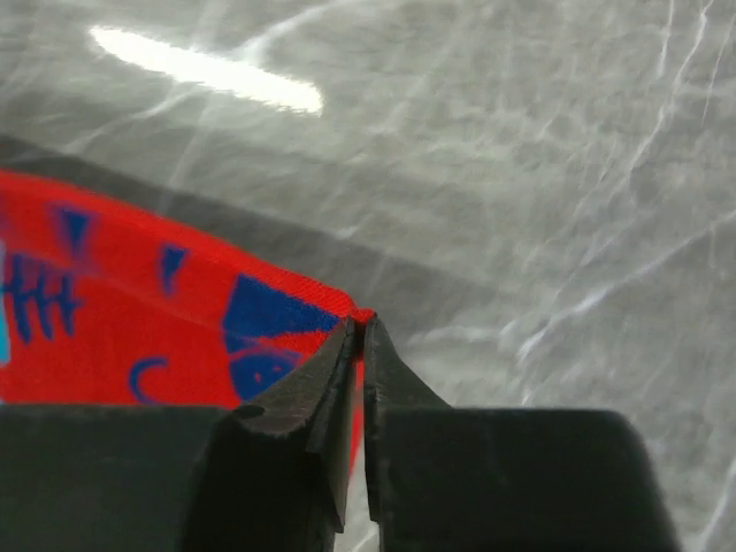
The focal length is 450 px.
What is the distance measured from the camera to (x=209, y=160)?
0.811 feet

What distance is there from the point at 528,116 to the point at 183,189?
189mm

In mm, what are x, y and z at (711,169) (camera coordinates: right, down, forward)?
(168, -52, 225)

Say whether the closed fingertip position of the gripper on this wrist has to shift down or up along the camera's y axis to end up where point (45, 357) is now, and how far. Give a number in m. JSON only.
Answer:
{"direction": "down", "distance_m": 0.029}

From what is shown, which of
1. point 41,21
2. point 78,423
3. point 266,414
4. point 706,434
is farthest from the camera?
point 706,434

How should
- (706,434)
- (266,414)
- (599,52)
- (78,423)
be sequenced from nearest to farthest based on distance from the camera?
(78,423)
(266,414)
(599,52)
(706,434)

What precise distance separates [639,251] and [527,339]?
0.076m

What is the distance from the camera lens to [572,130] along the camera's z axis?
0.743ft

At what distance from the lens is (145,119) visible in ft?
0.803

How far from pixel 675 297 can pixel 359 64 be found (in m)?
0.208

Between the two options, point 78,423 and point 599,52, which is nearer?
point 78,423

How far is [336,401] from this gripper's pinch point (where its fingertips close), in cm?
6.8

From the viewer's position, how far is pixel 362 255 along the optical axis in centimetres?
25.3

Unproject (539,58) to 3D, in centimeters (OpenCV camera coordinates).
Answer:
(8.0, -10.6, 21.9)

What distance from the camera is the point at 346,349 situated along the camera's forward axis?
0.115 m

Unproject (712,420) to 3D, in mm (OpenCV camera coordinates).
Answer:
(194, 85, 259)

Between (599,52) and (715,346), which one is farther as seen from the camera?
(715,346)

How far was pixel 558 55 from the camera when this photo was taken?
21.8 cm

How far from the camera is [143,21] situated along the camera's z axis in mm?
232

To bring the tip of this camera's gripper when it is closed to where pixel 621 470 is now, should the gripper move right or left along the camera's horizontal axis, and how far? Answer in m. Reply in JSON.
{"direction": "right", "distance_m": 0.022}

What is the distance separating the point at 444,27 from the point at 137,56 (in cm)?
16.1

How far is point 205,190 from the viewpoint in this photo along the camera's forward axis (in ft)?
0.826

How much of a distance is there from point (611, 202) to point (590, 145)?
0.104 ft

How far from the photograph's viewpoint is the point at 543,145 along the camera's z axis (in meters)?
0.229

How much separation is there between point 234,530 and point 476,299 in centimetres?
22.7

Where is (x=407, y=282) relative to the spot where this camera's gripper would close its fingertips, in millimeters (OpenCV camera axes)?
(22, -14, 105)

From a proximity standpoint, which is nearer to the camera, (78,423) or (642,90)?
(78,423)
